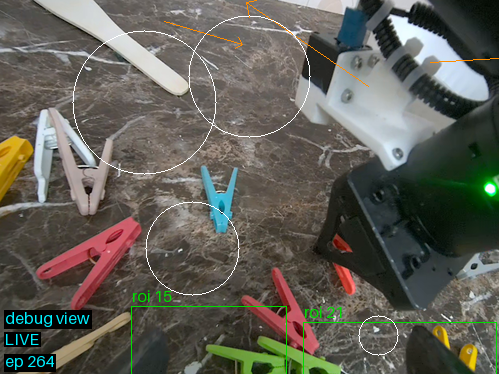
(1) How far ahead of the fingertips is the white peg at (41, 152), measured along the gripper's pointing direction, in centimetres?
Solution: 11.4 centimeters
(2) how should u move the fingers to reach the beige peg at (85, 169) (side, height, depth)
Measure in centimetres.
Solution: left by 13.8 centimeters, up by 1.8 centimeters, forward by 10.8 centimeters
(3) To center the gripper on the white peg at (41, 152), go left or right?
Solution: left
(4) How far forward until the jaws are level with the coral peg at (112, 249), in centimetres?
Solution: 7.1 centimeters
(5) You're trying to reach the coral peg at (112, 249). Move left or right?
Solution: left
